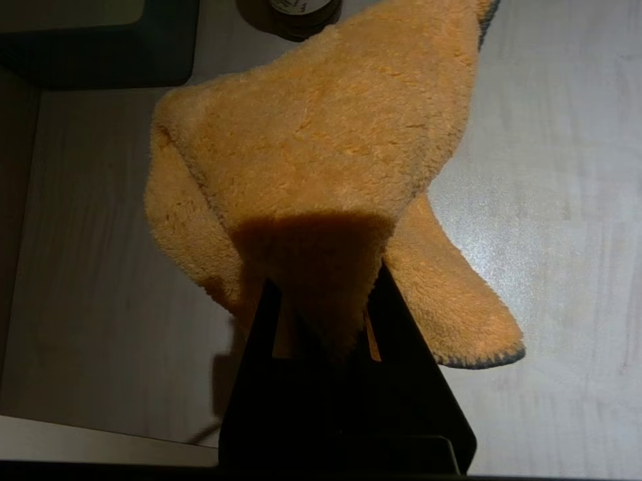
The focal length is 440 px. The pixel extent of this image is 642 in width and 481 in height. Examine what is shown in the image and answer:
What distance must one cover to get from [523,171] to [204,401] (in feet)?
1.051

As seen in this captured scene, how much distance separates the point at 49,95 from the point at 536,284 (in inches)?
18.58

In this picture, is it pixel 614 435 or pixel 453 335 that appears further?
pixel 614 435

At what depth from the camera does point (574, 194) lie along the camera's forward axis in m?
0.353

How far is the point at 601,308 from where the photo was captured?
0.341 m

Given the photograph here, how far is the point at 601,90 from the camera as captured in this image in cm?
36.1

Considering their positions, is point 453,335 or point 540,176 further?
point 540,176

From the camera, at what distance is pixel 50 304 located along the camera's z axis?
383 millimetres

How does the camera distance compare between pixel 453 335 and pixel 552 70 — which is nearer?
pixel 453 335

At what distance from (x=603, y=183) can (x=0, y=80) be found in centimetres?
50.7

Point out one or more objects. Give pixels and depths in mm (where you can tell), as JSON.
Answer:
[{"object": "cloth", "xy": [322, 147]}, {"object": "dark box", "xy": [81, 40], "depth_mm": 325}, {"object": "tabletop", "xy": [590, 201], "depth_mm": 351}]

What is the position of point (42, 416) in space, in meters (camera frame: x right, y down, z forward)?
(-0.254, 0.161, 0.371)

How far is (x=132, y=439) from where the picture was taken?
0.361 m

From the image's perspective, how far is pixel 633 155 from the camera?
35.2cm

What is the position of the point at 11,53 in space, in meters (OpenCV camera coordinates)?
(-0.260, -0.158, 0.343)

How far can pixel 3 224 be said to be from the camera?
37.1cm

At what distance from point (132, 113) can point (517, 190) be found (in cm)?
34.4

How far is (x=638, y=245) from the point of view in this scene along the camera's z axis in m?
0.344
